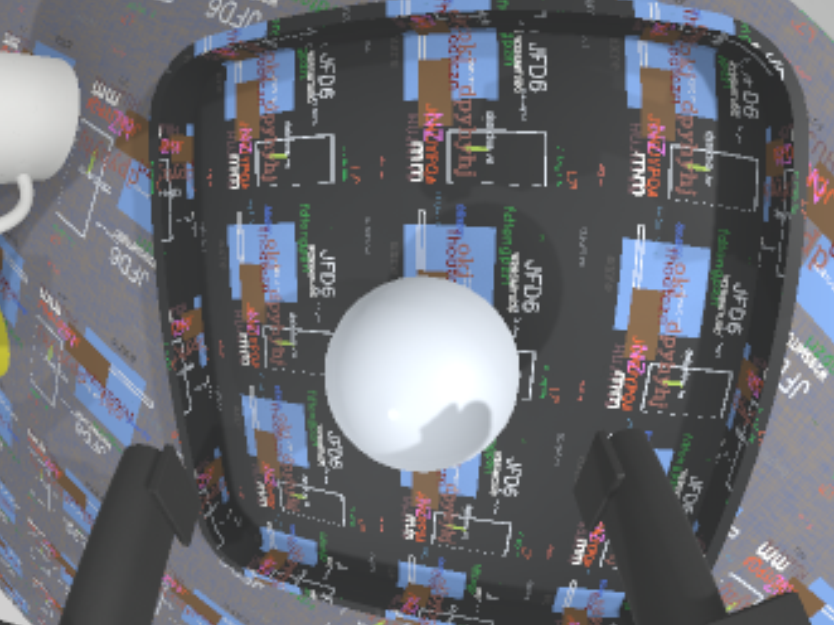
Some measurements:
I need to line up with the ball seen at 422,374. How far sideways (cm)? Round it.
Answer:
1 centimetre right
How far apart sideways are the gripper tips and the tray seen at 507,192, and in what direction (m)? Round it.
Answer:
0.05 metres right
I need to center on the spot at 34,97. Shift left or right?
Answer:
left
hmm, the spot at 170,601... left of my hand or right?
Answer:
left
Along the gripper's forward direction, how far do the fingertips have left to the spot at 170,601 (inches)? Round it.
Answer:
4 inches
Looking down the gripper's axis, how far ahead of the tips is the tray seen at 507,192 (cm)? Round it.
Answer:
11 centimetres
